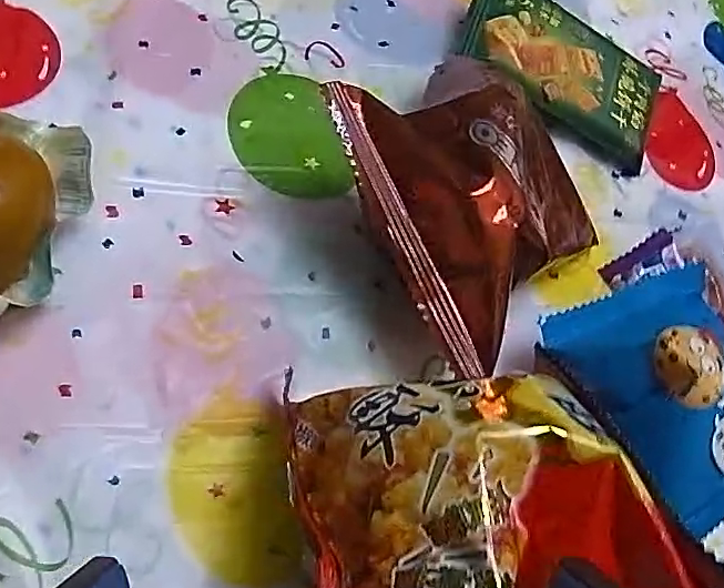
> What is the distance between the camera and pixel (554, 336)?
23.5 cm
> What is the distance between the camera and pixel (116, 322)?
22.0 cm
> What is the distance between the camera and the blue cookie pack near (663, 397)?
22.7 cm
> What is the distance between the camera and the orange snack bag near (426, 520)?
15.8 cm
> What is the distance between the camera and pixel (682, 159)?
33.1 cm
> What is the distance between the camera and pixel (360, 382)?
23.4 cm
